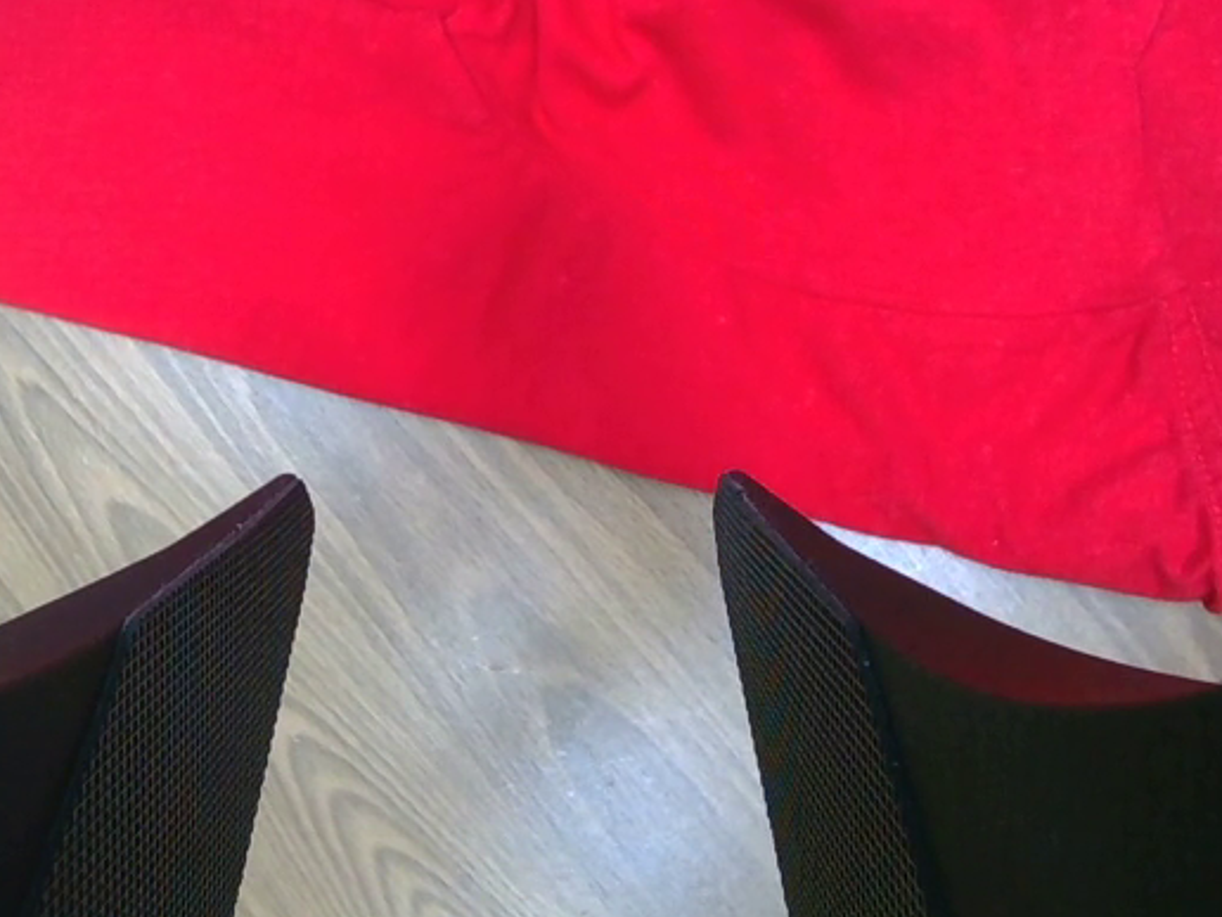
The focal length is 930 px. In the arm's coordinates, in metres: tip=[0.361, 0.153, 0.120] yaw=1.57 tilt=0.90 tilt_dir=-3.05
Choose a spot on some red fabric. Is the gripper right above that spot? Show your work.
Red fabric: at (834, 150)
Spot straight below the gripper: (566, 455)
Gap right in the picture ≈ 0.071 m
Gap up in the picture ≈ 0.078 m
Picture right, in the arm's axes = (cos(yaw), sin(yaw)) = (cos(1.57), sin(1.57)) = (0.001, 1.000)
Picture up, in the arm's axes = (-sin(yaw), cos(yaw)) = (-1.000, 0.001)
Move = gap right × picture right + gap up × picture up = 0.071 × (0.001, 1.000) + 0.078 × (-1.000, 0.001) = (-0.078, 0.071) m
New position = tip + move = (0.361, 0.153) + (-0.078, 0.071) = (0.283, 0.224) m
Length of the move = √((-0.078)² + 0.071²) = 0.105 m
Lined up (within 0.02 m)? 0.105 ≥ 0.02, so no
